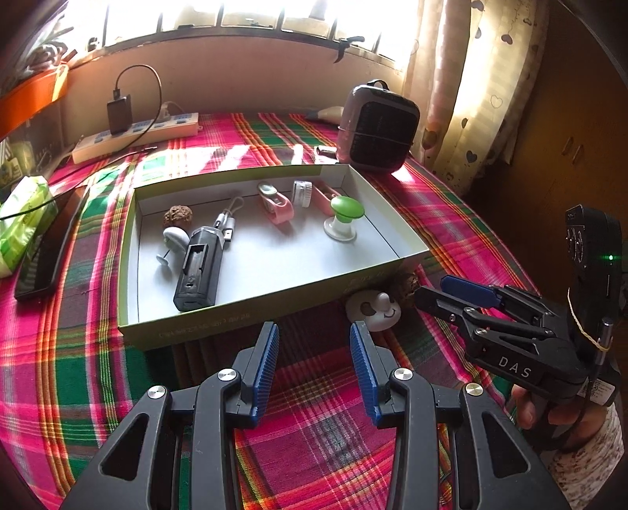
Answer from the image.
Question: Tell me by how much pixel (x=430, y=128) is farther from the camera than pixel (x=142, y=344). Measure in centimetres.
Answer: Pixel (x=430, y=128) is farther by 32.3 cm.

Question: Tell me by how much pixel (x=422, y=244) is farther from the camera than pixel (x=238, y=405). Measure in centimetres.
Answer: Pixel (x=422, y=244) is farther by 13.5 cm.

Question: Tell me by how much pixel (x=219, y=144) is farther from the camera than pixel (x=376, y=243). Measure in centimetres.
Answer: Pixel (x=219, y=144) is farther by 8.3 cm.

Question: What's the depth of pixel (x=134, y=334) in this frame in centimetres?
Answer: Estimated at 10.7 cm.

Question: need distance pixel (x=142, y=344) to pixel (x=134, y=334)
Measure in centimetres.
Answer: Roughly 1.5 cm.

